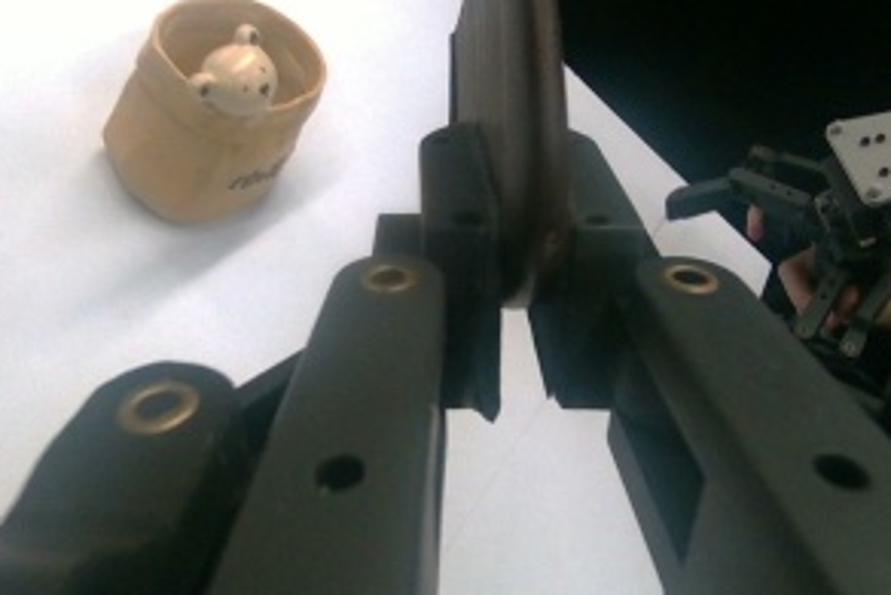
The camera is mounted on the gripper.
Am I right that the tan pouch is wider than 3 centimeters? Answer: yes
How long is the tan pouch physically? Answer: 10.6 centimeters
